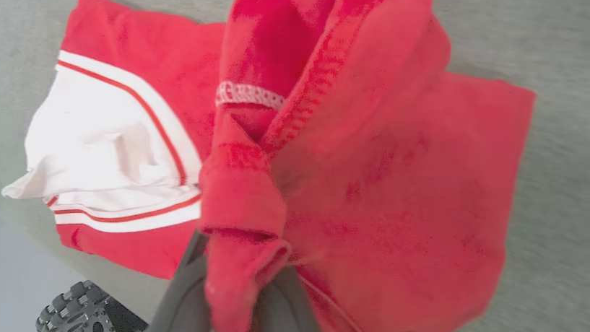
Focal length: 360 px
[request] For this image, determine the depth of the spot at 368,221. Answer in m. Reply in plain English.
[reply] Depth: 0.166 m.
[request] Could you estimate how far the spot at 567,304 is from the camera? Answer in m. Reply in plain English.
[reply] I'd estimate 0.161 m.
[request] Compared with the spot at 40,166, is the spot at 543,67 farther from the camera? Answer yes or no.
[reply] no
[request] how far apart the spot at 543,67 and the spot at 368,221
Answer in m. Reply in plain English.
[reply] It's about 0.096 m.
